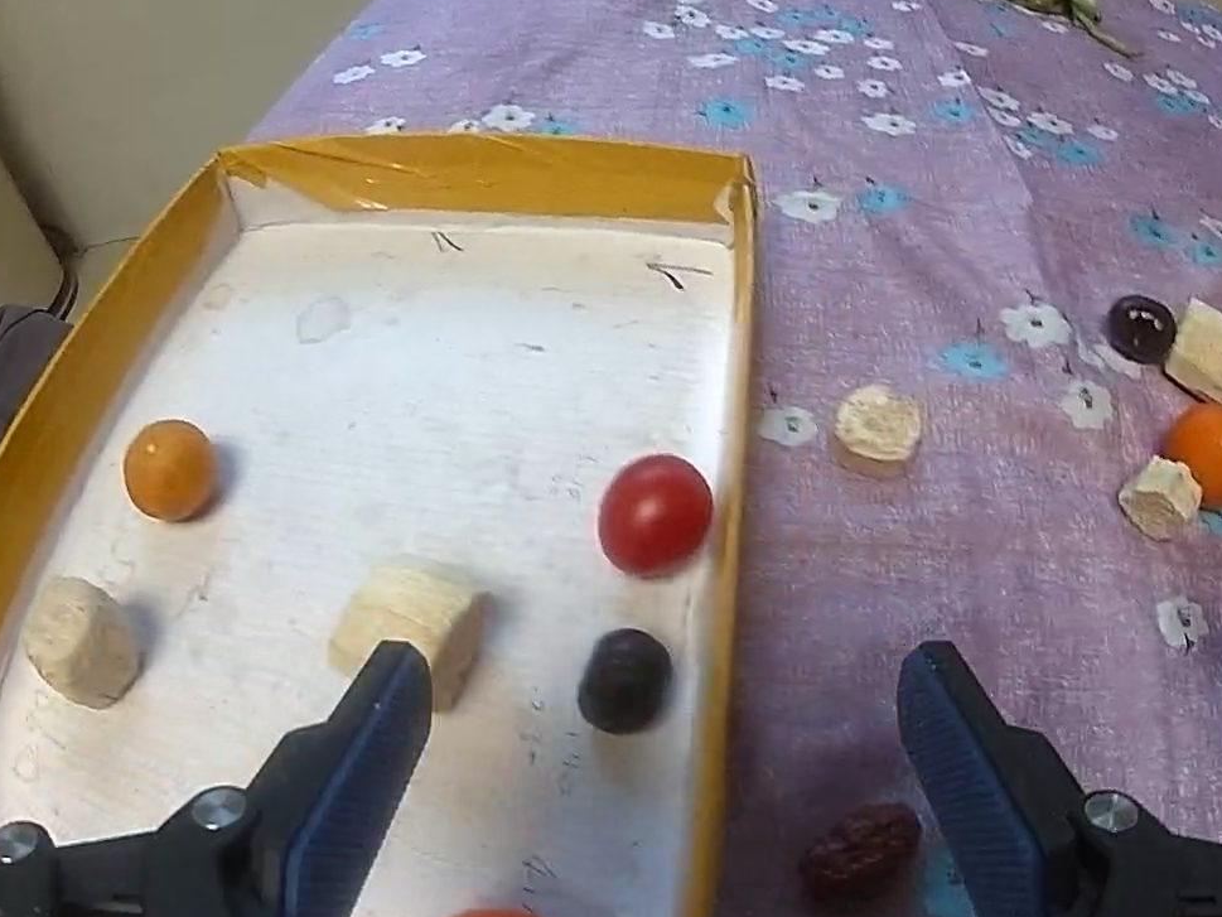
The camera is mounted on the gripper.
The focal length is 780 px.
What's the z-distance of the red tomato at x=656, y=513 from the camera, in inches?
7.7
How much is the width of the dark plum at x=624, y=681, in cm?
2.1
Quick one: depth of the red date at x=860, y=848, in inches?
6.1
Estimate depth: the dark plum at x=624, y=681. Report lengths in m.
0.173
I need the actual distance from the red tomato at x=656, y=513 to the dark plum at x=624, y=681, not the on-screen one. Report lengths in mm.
43
